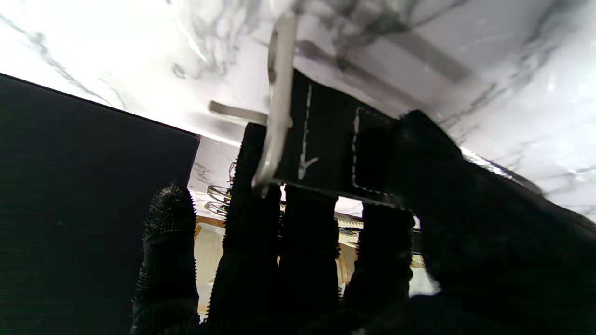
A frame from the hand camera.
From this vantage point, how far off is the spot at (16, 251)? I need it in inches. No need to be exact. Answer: 4 inches
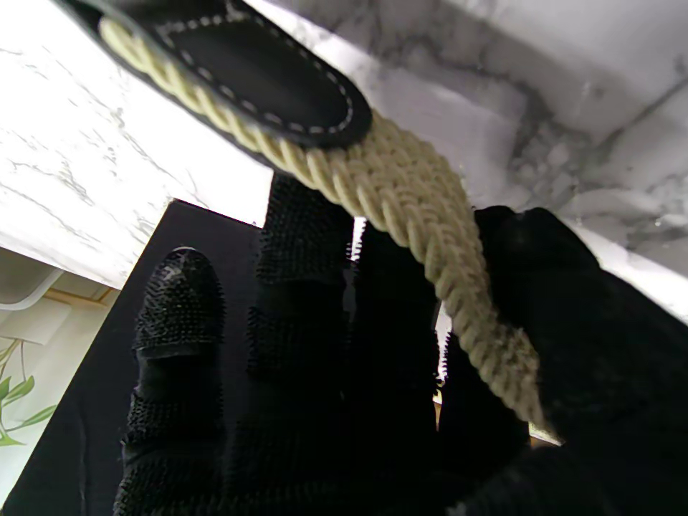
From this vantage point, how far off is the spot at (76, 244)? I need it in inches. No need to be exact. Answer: 14 inches
